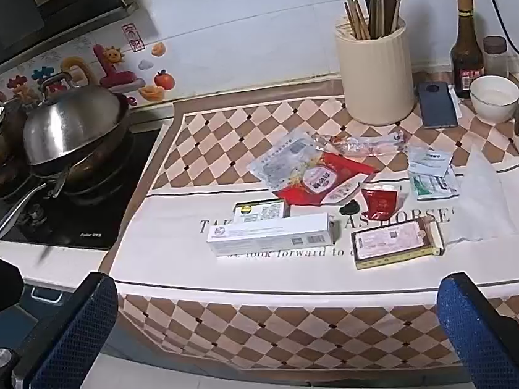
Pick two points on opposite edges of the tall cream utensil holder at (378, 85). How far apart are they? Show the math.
Real size ≈ 14.8 cm
Edge pixels: (341, 77), (411, 68)
Size in pixels = √((411 - 341)² + (77 - 68)²) = 71 px
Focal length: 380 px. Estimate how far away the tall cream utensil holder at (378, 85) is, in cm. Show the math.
Depth = focal length × real size / size in pixels = 380 × 14.8 / 71 = 79.2 cm
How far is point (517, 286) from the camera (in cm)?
46.5
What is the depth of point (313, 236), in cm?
61.8
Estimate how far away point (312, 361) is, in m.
0.685
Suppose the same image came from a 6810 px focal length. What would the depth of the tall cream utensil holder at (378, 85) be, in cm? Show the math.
Depth = focal length × real size / size in pixels = 6810 × 14.8 / 71 = 1419.5 cm
